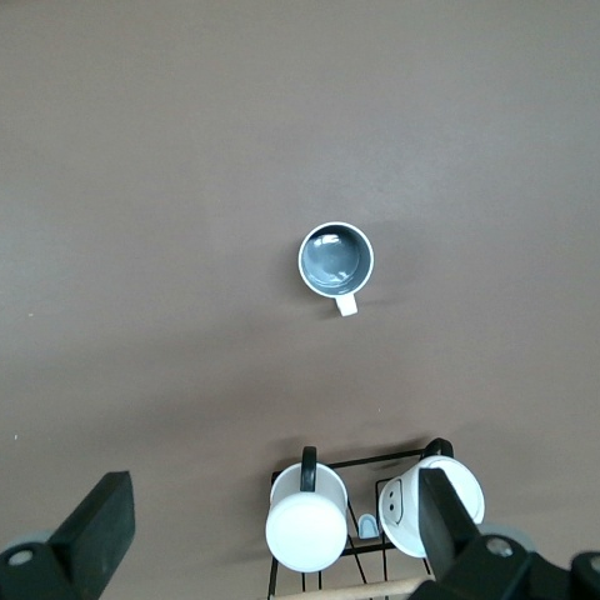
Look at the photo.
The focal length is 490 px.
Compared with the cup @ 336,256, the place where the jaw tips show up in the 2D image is lower.
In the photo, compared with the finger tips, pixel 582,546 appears lower.
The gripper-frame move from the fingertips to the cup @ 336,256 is 5.0 centimetres to the right, 6.5 centimetres up and 43.4 centimetres forward.
